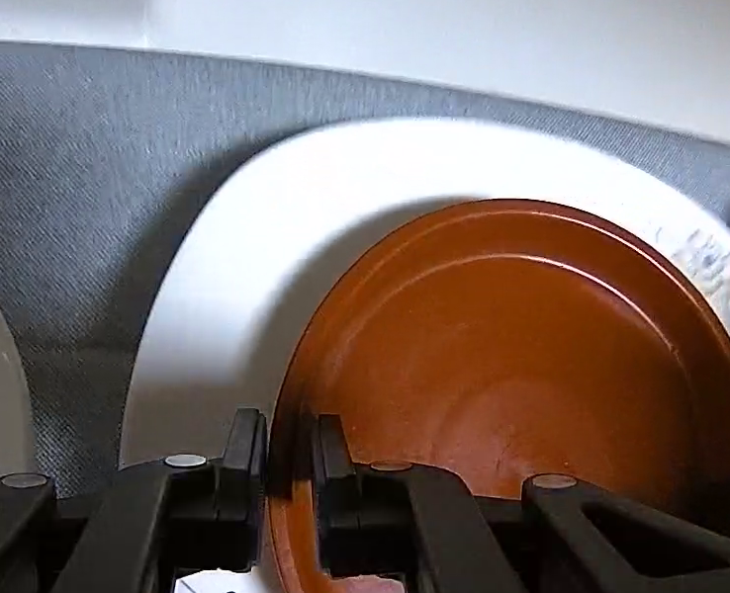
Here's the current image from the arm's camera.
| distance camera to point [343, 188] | 19.8 centimeters |
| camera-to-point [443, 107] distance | 26.0 centimeters |
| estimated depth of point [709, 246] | 23.4 centimeters |
